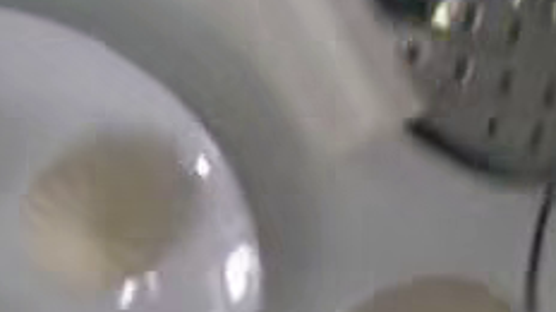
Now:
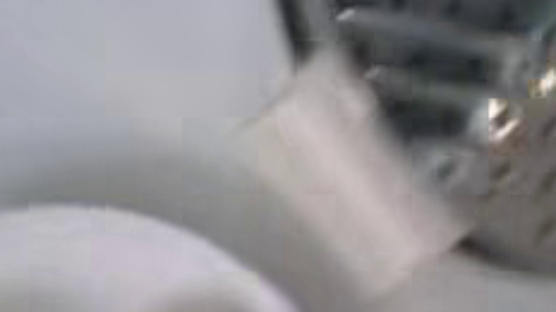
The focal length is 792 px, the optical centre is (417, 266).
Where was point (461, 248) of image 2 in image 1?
[412, 127]
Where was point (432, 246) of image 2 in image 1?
[392, 122]
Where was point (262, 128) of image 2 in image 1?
out of view
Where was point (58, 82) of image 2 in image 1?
out of view
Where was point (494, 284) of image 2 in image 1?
[423, 176]
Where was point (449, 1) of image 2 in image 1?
out of view
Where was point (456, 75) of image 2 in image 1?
out of view
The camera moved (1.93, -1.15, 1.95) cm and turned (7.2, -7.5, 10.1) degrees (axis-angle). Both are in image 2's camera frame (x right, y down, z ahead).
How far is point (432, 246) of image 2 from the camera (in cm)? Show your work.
Match in image 1: (392, 122)
Lens distortion: small
Without the rotation = (392, 122) rotated by (-7.2, 7.5, -10.1) degrees = (479, 220)
Disparity in x = 479 - 432 = 47 px
Pixels from centre = 479 - 417 = 62 px
Depth = (focal length · move right - pixels from centre · move ahead) / disparity = (792 · 1.93 - 62 · 1.95) / 47 = (1528.56 - 120.9) / 47 = 1407.66 / 47 = 30.0 cm
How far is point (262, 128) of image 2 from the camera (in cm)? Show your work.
Match in image 1: out of view, so can't triangulate
Depth ≈ 28.7 cm
